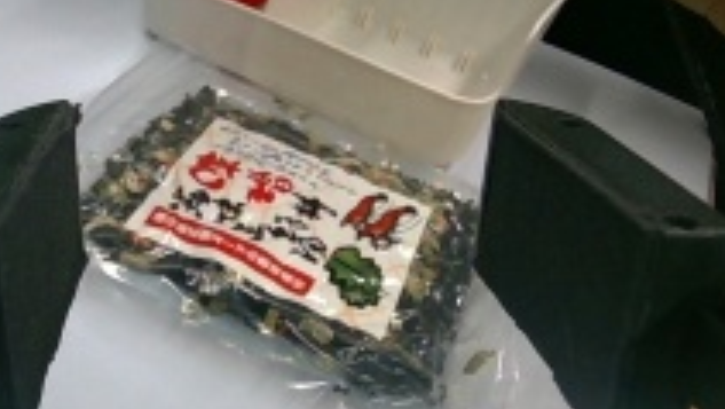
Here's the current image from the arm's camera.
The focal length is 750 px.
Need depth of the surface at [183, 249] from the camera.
30.8 cm, roughly.
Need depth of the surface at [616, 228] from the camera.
8.5 cm, roughly.
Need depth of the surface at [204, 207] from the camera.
33.0 cm, roughly.
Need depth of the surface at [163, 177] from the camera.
33.9 cm, roughly.
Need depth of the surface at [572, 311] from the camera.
9.4 cm, roughly.
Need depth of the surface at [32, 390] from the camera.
7.8 cm, roughly.
